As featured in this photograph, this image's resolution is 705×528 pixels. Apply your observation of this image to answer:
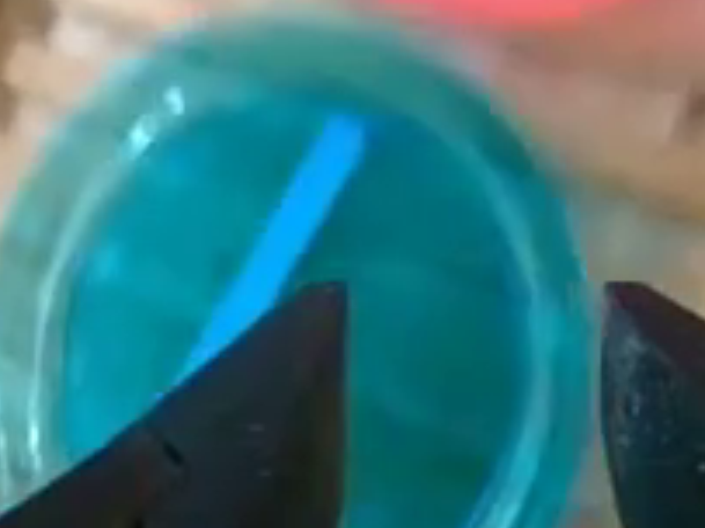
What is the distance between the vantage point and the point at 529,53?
0.862ft

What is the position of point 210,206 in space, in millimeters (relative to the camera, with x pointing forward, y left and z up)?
(291, 36, 15)

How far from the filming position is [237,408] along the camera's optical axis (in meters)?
0.078

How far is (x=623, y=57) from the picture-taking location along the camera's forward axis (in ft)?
0.834

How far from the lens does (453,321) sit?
0.259 metres

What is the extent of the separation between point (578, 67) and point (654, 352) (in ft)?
0.592

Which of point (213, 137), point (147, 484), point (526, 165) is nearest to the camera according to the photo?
point (147, 484)

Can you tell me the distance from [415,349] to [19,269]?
0.390ft

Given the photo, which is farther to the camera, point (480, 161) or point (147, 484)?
point (480, 161)

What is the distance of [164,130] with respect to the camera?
30.1cm

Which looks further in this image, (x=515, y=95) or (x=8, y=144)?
(x=8, y=144)

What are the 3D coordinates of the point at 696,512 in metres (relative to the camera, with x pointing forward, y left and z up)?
(0.082, -0.025, -0.018)

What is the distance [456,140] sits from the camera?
0.868 ft

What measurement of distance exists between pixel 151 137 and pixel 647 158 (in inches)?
5.20

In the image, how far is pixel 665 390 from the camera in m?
0.085

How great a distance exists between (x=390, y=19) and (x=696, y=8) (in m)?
0.074

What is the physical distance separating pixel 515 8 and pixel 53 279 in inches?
5.62

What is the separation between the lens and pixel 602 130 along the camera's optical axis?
25.3cm

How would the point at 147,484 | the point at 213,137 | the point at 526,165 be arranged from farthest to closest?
the point at 213,137, the point at 526,165, the point at 147,484

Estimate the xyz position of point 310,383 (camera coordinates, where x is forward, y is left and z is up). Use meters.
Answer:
(0.082, 0.003, -0.008)

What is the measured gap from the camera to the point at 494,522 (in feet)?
0.815

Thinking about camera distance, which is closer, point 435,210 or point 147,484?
point 147,484

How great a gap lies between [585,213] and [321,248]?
2.56 inches
